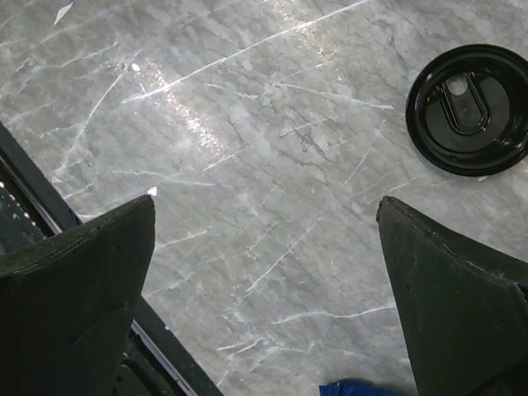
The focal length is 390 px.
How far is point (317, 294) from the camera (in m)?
0.311
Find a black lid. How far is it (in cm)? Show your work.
Location: (477, 100)
Endpoints: (428, 159), (526, 61)
Size in the image = sqrt((526 - 428)^2 + (159 - 61)^2) = 139 px
Real size ≈ 9.0 cm
Depth = focal length * real size / size in the image = 390 * 9.0 / 139 = 25.3 cm
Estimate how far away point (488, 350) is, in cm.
7.1
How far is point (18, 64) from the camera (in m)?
0.352
